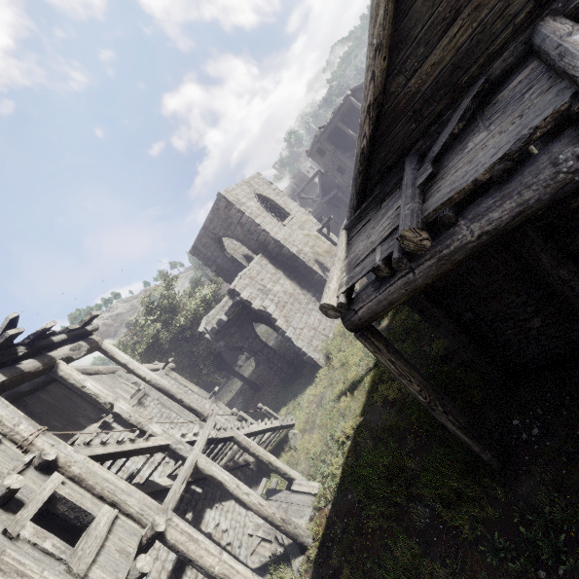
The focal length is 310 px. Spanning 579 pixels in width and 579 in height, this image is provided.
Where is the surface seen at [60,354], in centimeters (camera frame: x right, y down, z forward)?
(-667, 188, 925)

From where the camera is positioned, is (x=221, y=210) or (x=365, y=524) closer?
(x=365, y=524)

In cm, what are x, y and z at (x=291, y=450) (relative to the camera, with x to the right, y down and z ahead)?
(12, 737, 1456)

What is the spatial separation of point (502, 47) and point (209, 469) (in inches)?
450

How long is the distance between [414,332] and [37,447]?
11.9 meters

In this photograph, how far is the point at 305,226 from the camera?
2354 cm

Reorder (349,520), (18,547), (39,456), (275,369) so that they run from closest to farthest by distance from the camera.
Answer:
(18,547) → (39,456) → (349,520) → (275,369)

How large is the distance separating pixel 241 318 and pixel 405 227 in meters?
17.5

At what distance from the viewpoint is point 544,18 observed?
3.84 m

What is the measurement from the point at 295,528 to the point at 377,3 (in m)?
12.4

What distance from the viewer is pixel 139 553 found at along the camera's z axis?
6.71 metres

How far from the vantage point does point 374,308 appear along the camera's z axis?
17.2 ft

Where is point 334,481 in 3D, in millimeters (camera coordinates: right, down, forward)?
(1509, 6357, 10516)

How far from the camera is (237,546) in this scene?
1049 centimetres

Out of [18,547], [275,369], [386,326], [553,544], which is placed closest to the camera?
[553,544]

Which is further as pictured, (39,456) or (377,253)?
(39,456)

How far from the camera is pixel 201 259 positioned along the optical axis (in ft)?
77.9

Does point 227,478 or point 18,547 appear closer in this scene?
point 18,547

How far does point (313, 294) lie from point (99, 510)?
53.0 ft

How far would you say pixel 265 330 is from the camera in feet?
128

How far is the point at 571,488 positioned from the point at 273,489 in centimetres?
982

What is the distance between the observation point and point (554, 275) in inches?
210

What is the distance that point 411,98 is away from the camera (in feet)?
16.6
